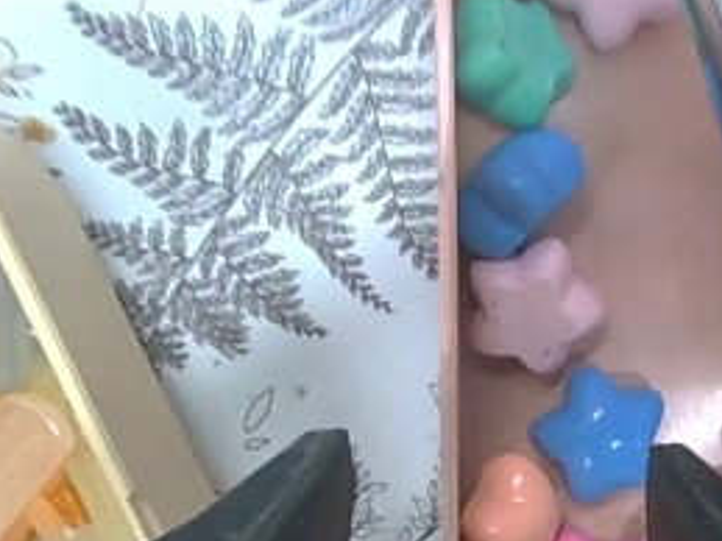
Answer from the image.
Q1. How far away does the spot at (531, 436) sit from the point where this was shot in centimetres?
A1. 19.0 centimetres

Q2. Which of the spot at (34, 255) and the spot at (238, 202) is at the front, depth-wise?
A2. The spot at (34, 255)

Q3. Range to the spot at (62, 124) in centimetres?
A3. 20.5 centimetres

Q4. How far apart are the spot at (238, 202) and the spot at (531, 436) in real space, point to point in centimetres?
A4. 6.7 centimetres

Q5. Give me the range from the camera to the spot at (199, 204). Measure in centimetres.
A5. 20.4 centimetres

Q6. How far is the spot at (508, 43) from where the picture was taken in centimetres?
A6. 17.5 centimetres

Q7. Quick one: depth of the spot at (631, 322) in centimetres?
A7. 19.2 centimetres

